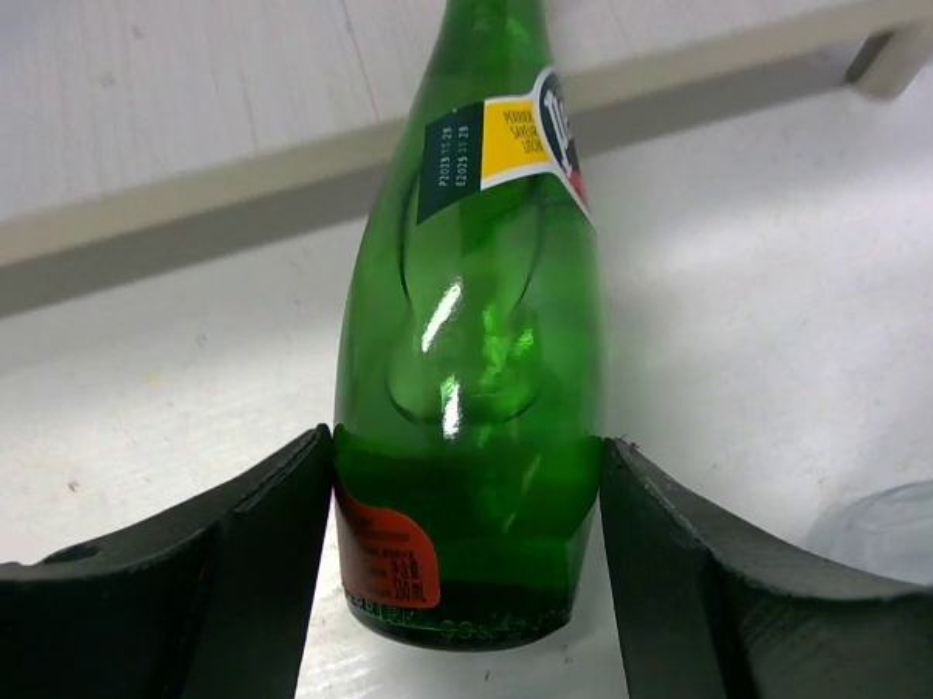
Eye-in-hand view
Q: Work out how far the gripper fingertips are from the leg.
A: 23.6 cm
Q: the green bottle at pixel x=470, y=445 less than 1 cm from the end effector fingertips
Return a boolean.
A: false
